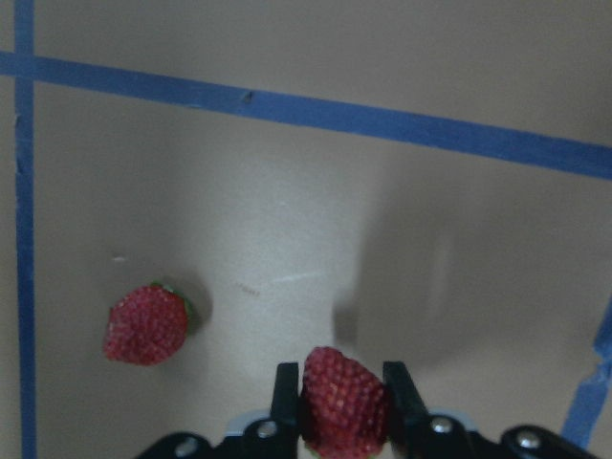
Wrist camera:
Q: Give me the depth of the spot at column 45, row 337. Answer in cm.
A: 21.1 centimetres.
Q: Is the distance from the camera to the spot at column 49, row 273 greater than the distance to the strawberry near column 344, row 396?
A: Yes.
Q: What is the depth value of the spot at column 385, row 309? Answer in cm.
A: 16.4 centimetres.
